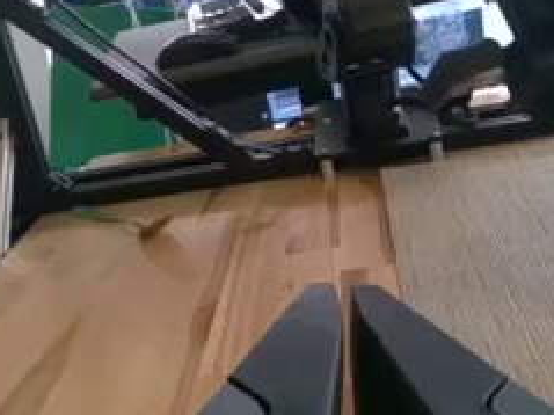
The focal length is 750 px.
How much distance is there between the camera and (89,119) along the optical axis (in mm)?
1039

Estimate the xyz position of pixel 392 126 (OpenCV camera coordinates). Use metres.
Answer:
(0.114, -0.080, 0.746)

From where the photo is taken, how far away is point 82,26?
2.658ft

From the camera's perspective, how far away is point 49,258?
68.6cm

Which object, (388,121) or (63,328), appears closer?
(63,328)

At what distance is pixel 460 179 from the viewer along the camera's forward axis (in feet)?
2.182

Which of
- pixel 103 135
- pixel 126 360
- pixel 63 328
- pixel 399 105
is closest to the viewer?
pixel 126 360

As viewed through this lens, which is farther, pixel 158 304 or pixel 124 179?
pixel 124 179

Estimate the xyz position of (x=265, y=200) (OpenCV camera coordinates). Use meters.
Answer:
(-0.011, -0.007, 0.717)

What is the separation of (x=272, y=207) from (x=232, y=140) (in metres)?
0.126

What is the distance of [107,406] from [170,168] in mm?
403

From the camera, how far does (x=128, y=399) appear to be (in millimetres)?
454

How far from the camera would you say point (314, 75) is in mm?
1069

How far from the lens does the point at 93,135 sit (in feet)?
3.414

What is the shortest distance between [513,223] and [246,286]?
0.674ft

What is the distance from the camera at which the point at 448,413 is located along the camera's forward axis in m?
0.069

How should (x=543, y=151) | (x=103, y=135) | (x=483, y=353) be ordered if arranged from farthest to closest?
(x=103, y=135) → (x=543, y=151) → (x=483, y=353)

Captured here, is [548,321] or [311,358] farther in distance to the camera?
[548,321]

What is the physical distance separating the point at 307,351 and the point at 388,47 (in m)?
0.651

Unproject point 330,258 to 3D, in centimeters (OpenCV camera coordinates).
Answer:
(4.0, 3.8, 57.5)

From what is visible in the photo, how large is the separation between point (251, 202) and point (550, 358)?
0.361 metres

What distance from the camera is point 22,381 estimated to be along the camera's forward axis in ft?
1.629

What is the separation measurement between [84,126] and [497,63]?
0.737 meters
